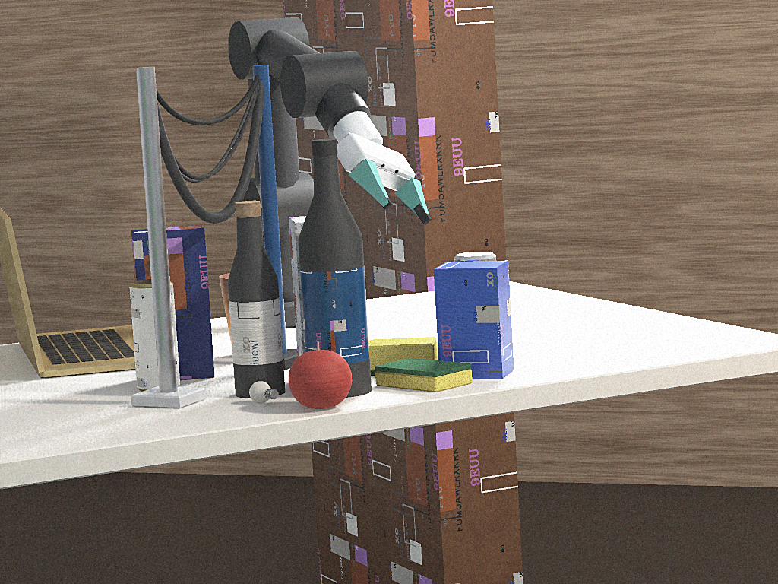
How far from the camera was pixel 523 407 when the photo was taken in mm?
2883

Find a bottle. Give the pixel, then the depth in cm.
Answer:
(333, 272), 285.1 cm

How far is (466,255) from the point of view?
3.061 metres

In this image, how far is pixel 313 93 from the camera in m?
3.154

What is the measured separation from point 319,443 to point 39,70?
1.970 metres

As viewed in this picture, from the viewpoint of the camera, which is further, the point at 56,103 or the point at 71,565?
the point at 56,103

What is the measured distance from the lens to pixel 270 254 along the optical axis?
122.23 inches

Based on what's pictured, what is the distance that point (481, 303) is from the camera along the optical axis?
292.6 cm

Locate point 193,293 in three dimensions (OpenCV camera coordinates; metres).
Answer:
(-0.244, 0.001, 3.048)

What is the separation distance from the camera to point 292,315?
135.22 inches

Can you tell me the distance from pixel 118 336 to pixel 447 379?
2.176 feet

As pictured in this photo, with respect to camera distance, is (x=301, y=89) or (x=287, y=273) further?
(x=287, y=273)

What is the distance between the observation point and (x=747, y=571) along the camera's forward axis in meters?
5.519

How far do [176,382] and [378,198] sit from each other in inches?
14.43

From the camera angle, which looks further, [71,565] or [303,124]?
[71,565]

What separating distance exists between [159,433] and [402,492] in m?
2.364

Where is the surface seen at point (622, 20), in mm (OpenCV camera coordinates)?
(602, -700, 6301)

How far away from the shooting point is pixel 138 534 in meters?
6.236
